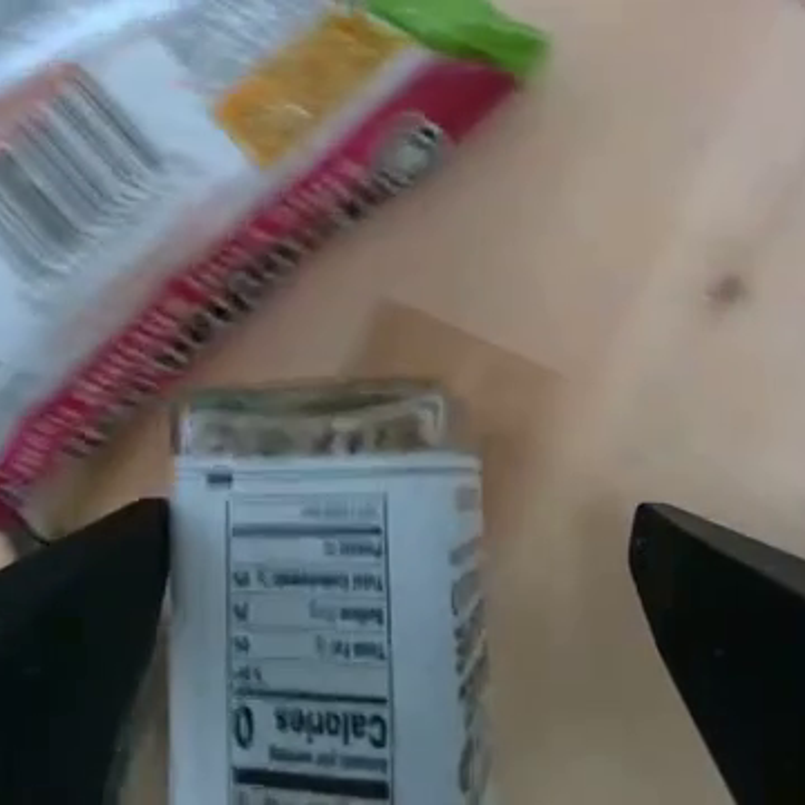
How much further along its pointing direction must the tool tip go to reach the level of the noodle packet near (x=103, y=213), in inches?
0.9 in from the fingertips.
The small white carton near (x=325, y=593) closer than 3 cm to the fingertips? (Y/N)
Y
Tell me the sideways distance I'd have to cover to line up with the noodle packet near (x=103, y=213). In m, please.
For the noodle packet near (x=103, y=213): 0.047 m left.
